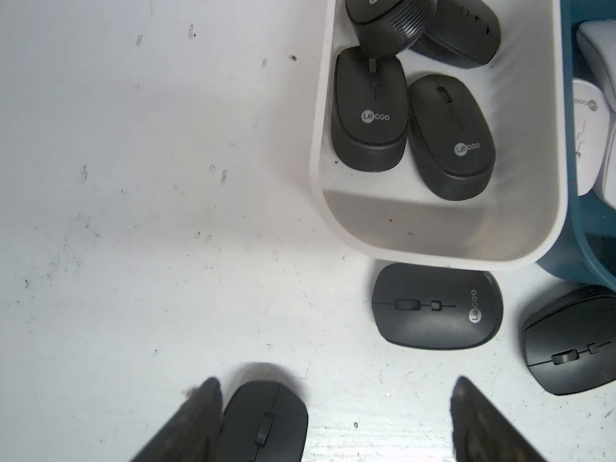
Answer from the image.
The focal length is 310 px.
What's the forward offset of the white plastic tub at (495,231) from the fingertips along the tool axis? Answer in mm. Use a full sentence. Measured along the approach axis, the fingertips are short of the white plastic tub at (495,231) by 144mm.
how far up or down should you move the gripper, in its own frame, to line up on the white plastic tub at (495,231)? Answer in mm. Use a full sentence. For the arm to point straight at the white plastic tub at (495,231), its up/down shift in the tool frame is 27mm down.
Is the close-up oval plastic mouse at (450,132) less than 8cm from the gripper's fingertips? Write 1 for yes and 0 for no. 0
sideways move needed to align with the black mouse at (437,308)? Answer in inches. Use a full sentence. To be in line with the black mouse at (437,308), the fingertips should slide 2.8in right.
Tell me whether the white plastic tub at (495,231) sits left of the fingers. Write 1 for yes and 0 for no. 0
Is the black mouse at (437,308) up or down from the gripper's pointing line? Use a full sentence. In the tool frame, the vertical direction toward the black mouse at (437,308) is down.
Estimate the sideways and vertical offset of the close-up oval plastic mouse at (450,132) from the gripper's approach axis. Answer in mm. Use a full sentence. Aligning the claw with the close-up oval plastic mouse at (450,132) in gripper coordinates takes 86mm right and 39mm up.
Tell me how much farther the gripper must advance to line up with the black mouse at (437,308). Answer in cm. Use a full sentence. The forward offset of the black mouse at (437,308) from the gripper's fingertips along the tool axis is 9.8cm.
